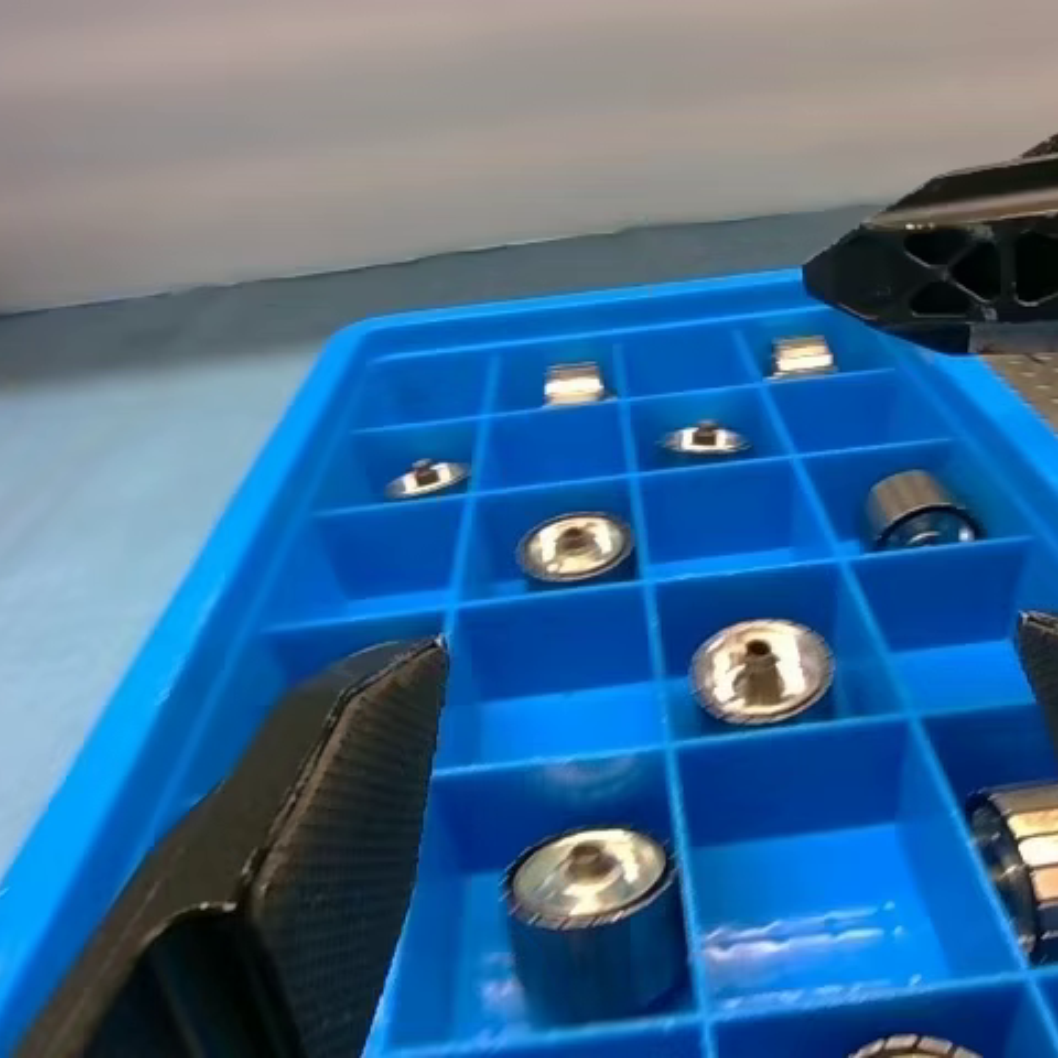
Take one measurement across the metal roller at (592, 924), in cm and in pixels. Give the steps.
True span: about 3.1 cm
Edges: (512, 936), (680, 911)
Span in pixels = sqrt((680 - 512)^2 + (936 - 911)^2) = 170 px
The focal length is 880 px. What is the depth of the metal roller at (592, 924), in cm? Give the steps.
Depth = focal length * true span / span in pixels = 880 * 3.1 / 170 = 16.0 cm
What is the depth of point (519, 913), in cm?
16.1
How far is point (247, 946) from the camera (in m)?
0.060
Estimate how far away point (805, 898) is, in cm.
18.6
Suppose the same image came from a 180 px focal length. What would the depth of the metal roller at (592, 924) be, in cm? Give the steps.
Depth = focal length * true span / span in pixels = 180 * 3.1 / 170 = 3.3 cm
